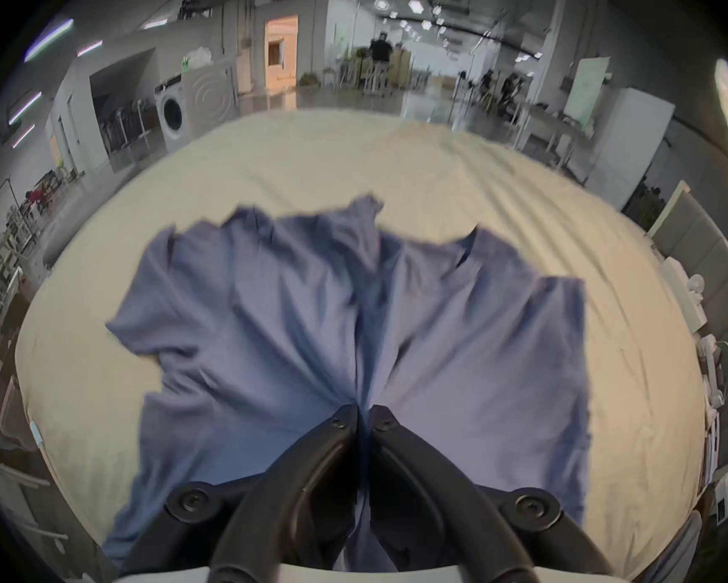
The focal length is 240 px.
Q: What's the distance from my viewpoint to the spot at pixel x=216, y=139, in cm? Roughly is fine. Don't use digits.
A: fifty-four centimetres
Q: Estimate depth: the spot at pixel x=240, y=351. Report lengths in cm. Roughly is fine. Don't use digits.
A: fifteen centimetres
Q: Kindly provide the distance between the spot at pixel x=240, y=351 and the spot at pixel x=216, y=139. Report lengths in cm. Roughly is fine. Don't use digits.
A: seventy-three centimetres
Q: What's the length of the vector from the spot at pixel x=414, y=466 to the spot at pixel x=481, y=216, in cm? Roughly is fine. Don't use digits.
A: thirty-four centimetres
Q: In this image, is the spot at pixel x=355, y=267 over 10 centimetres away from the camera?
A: yes
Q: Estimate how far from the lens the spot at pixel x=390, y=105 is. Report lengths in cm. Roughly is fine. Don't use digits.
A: three hundred thirty-two centimetres
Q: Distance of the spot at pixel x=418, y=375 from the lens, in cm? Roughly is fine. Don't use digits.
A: fifteen centimetres
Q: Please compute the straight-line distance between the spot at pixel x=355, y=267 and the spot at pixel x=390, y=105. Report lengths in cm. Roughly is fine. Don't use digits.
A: four hundred fifty-one centimetres
